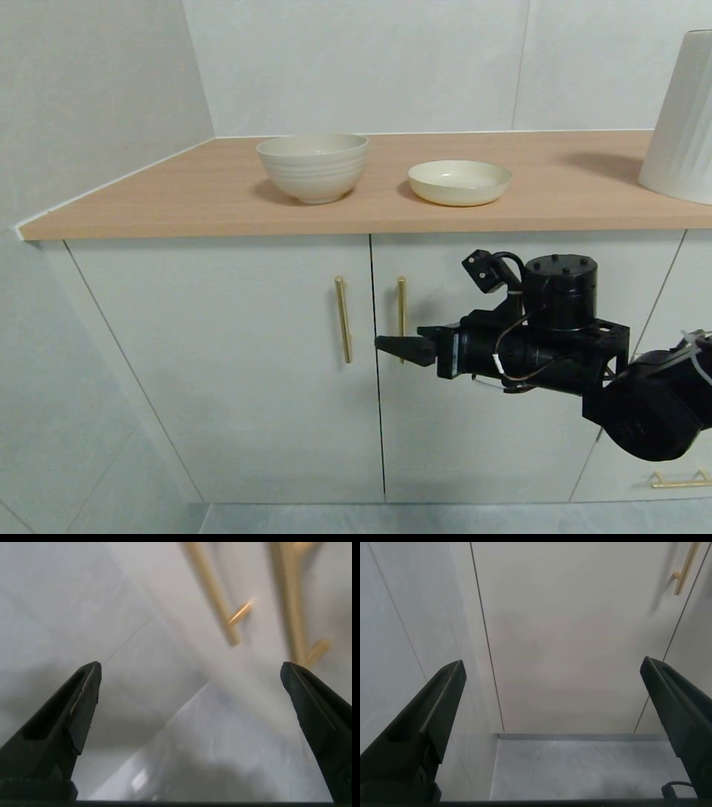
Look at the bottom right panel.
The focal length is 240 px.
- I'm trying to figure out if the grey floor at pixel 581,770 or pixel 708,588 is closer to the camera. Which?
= pixel 708,588
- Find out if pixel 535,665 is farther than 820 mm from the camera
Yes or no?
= no
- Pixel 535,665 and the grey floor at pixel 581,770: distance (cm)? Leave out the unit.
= 42.2
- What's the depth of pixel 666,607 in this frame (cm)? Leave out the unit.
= 46.1
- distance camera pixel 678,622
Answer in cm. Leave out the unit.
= 48.2
